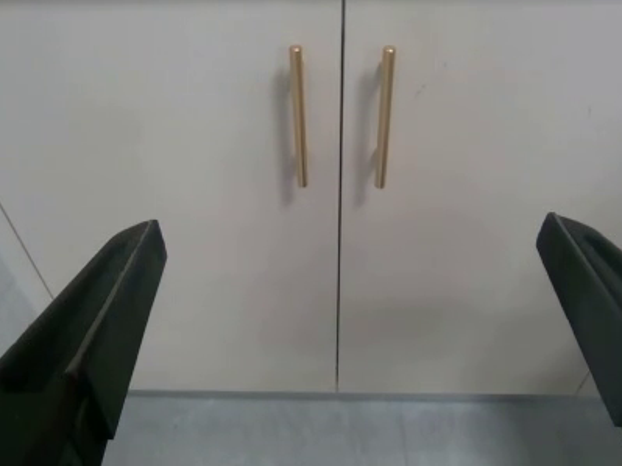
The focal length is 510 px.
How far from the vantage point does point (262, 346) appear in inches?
29.48

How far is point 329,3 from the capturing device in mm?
421

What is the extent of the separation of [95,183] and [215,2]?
0.24 m

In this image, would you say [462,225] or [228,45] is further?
[462,225]

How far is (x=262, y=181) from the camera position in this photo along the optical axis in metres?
0.55

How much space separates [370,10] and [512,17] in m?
0.12

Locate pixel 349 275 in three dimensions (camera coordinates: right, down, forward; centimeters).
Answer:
(4.9, 5.4, 64.0)

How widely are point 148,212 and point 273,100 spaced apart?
204 mm

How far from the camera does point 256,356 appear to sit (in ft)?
2.51

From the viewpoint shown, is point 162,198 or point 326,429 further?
point 326,429

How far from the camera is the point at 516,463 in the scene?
2.729 ft

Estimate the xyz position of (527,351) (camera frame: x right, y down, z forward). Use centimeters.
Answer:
(32.1, 17.6, 73.9)

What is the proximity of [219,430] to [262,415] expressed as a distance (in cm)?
8.1

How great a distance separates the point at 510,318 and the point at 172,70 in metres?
0.53

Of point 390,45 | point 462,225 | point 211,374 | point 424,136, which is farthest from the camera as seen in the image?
point 211,374

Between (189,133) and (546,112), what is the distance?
34.4 cm

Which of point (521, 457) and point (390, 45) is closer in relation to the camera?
point (390, 45)

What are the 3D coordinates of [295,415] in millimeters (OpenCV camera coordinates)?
(-29, 331, 903)

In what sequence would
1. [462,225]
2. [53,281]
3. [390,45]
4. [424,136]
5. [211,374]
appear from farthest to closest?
1. [211,374]
2. [53,281]
3. [462,225]
4. [424,136]
5. [390,45]

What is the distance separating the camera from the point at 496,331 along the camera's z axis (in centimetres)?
71.0

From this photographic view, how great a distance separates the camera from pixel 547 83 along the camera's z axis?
459mm

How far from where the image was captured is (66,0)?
0.43 m

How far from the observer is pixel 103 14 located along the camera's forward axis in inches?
17.10
